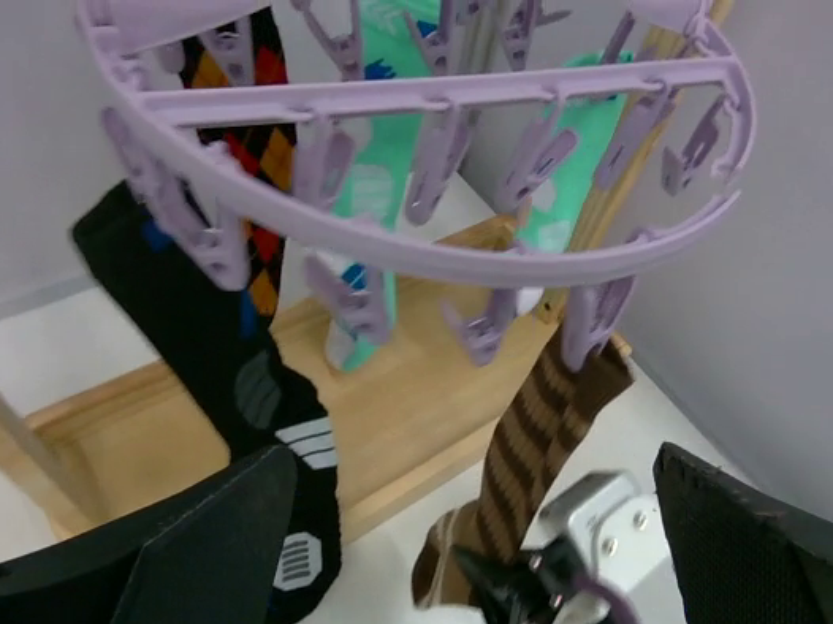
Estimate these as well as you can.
How far left or right of the fingertips is the brown striped sock located at x=543, y=428? Give it in mm. Number only. Use signs: + is right. 36
How far is the brown striped sock located at x=543, y=428 in front of your fingers, counting only the direction they point? Give it in mm. Number only. 93
